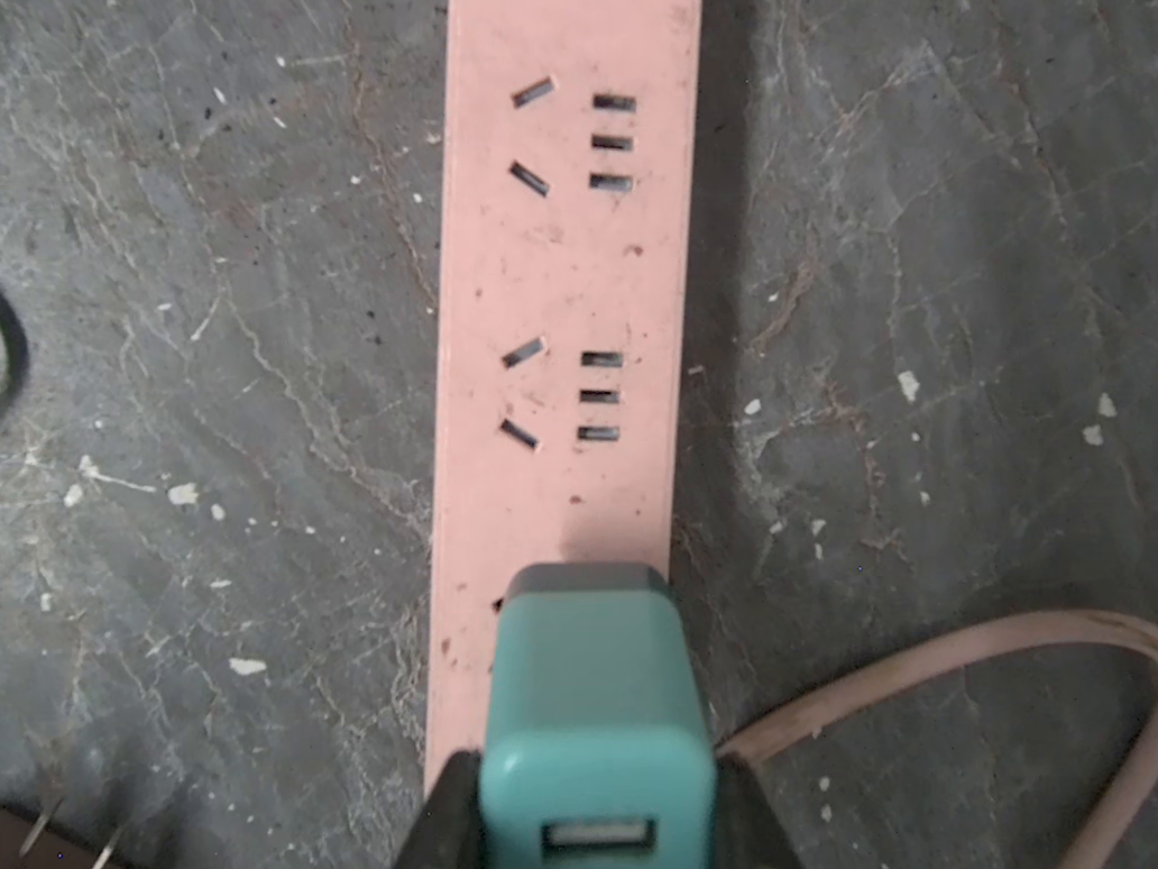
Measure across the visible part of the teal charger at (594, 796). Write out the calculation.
Actual size ≈ 2.3 cm
Opposite edges: (480, 796), (713, 796)
Size in pixels = 713 - 480 = 233 px
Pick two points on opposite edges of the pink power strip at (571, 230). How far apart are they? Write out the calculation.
Actual size ≈ 4.3 cm
Opposite edges: (443, 227), (686, 234)
Size in pixels = sqrt((686 - 443)^2 + (234 - 227)^2) = 243 px
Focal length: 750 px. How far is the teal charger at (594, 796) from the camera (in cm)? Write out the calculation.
Depth = focal length * actual size / size in pixels = 750 * 2.3 / 233 = 7.4 cm
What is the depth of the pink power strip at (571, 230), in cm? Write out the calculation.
Depth = focal length * actual size / size in pixels = 750 * 4.3 / 243 = 13.3 cm
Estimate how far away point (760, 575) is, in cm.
17.6
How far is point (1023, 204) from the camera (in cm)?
17.7
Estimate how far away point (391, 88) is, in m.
0.152
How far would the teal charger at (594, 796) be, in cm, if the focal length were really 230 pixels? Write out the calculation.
Depth = focal length * actual size / size in pixels = 230 * 2.3 / 233 = 2.3 cm
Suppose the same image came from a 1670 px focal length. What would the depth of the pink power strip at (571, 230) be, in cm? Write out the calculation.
Depth = focal length * actual size / size in pixels = 1670 * 4.3 / 243 = 29.6 cm
